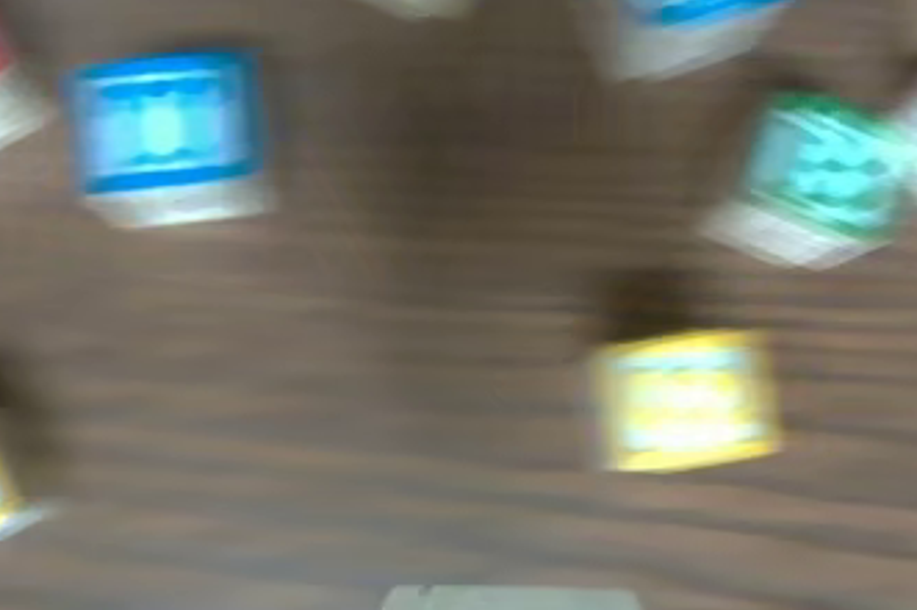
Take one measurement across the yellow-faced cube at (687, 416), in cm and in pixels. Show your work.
Physical span: about 3.1 cm
Edges: (675, 337), (696, 466)
Span in pixels = sqrt((696 - 675)^2 + (466 - 337)^2) = 131 px
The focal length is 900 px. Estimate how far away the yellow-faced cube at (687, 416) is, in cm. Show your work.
Distance from the camera = focal length * physical span / span in pixels = 900 * 3.1 / 131 = 21.3 cm
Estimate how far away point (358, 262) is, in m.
0.24
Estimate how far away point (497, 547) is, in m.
0.24
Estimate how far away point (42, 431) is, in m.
0.23
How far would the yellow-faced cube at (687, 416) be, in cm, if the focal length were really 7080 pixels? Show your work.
Distance from the camera = focal length * physical span / span in pixels = 7080 * 3.1 / 131 = 167.5 cm
